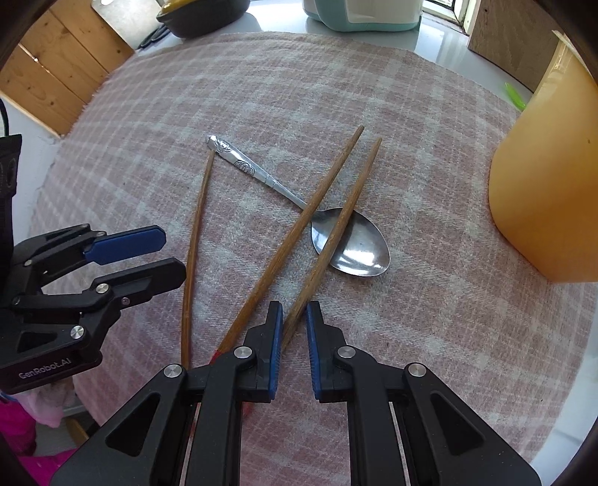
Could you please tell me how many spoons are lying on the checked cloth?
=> There is one spoon on the cloth.
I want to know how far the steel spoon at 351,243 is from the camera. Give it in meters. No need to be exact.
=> 0.13 m
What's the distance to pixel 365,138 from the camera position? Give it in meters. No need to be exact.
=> 0.14 m
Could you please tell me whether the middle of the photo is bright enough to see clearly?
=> Yes, the middle of the photo is well lit and easy to see.
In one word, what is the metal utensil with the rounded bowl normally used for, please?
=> Eating
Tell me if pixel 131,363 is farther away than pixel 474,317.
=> yep
